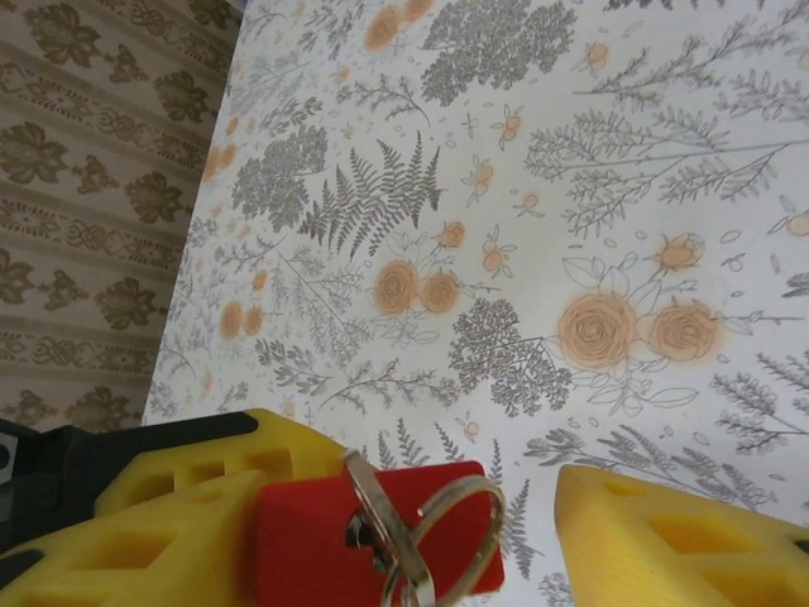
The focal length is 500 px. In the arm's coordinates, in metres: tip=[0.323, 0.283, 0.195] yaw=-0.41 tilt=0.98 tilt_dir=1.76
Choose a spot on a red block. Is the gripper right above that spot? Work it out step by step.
Red block: pixel (297, 550)
Going straight down, the gripper lands at: (414, 491)
Gap right in the image ≈ -0.004 m
Gap up in the image ≈ -0.007 m
Image right, in the arm's axes = (cos(yaw), sin(yaw)) = (cos(-0.41), sin(-0.41)) = (0.917, -0.399)
Image up, in the arm's axes = (-sin(yaw), cos(yaw)) = (0.399, 0.917)
Move = gap right × image right + gap up × image up = -0.004 × (0.917, -0.399) + (-0.007) × (0.399, 0.917) = (-0.006, -0.005) m
Goal = tip + move = (0.323, 0.283) + (-0.006, -0.005) = (0.317, 0.278) m
Distance to move = √((-0.006)² + (-0.005)²) = 0.008 m
Lined up (within 0.02 m)? 0.008 < 0.02, so yes
